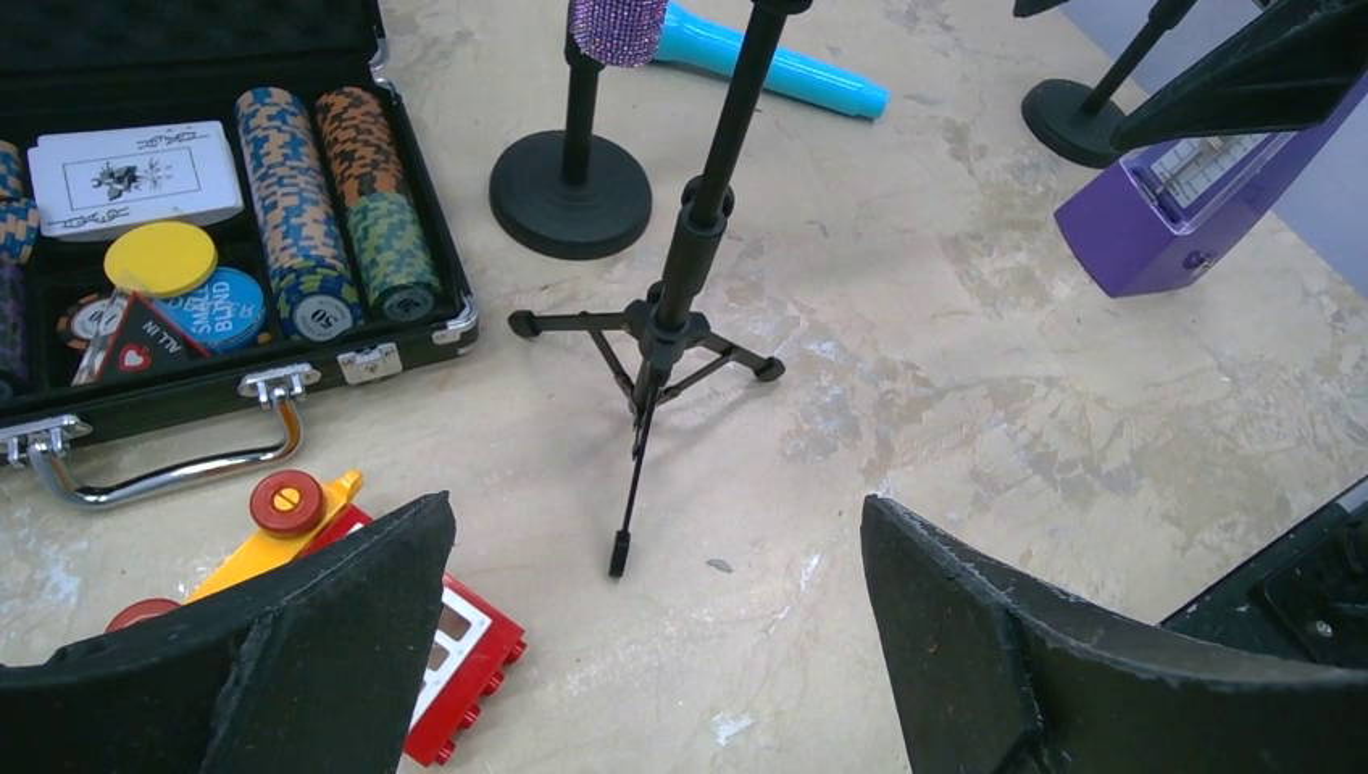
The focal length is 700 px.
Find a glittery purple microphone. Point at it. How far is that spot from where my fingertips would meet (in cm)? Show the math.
Where the fingertips would meet: pixel (657, 507), depth ~ 14.8 cm
Glittery purple microphone: pixel (615, 39), depth ~ 27.7 cm
Forward = object depth - fingertip depth = 27.7 - 14.8 = 12.9 cm
Right of the fingertips ~ -2.4 cm
Down from the fingertips ~ -16.6 cm
Straight-line distance = sqrt(forward**2 + right**2 + down**2) = sqrt(12.9**2 + (-2.4)**2 + (-16.6)**2) = 21.2 cm
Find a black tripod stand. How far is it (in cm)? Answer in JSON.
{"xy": [657, 321], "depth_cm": 31.8}
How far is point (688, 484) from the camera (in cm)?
39.1
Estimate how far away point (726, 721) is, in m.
0.333
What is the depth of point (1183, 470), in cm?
47.5
